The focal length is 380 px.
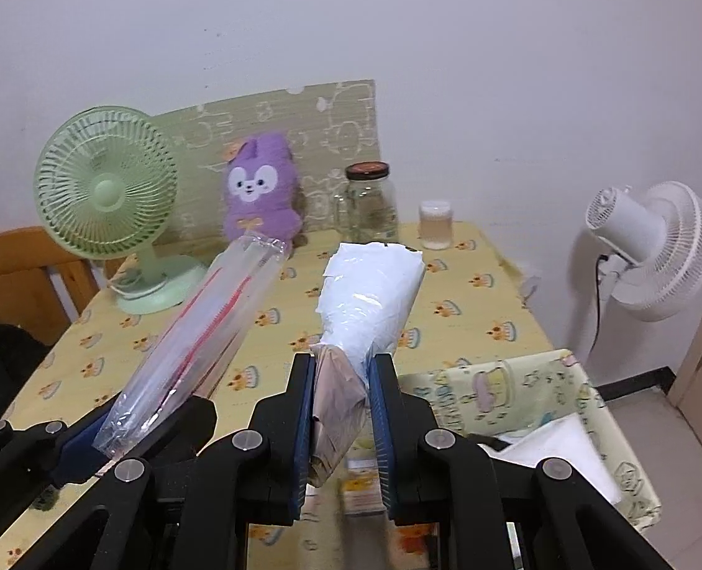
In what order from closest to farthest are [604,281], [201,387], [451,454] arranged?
[451,454]
[201,387]
[604,281]

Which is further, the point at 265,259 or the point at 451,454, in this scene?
the point at 265,259

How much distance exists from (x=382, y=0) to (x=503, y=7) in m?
0.23

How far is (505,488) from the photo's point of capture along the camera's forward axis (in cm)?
7.0

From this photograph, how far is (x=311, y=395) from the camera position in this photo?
0.10 meters

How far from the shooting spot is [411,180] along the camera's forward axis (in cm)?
69.3

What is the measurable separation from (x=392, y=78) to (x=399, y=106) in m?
0.05

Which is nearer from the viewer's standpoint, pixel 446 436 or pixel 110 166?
pixel 446 436

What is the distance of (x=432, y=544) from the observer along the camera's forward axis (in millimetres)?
202

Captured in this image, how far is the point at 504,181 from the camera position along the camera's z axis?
693 millimetres

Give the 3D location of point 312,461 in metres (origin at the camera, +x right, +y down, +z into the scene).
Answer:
(-0.010, 0.049, 0.098)

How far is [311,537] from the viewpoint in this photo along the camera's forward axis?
0.540ft

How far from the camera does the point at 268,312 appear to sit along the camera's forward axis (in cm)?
51.5

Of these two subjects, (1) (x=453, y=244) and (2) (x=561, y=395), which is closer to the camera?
(2) (x=561, y=395)

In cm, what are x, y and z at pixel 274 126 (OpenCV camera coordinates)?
(-13.6, -28.3, 63.8)

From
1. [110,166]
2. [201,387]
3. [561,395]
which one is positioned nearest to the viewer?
[201,387]

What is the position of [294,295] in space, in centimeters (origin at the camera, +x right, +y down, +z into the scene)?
(-8.1, 1.5, 54.8)

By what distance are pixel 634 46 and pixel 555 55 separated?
22.7 centimetres

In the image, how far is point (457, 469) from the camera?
7.0 centimetres

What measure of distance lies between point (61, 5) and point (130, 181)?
538 millimetres

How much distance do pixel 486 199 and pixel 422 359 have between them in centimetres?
43.7

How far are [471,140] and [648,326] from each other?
840 millimetres

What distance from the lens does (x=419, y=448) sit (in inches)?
3.10
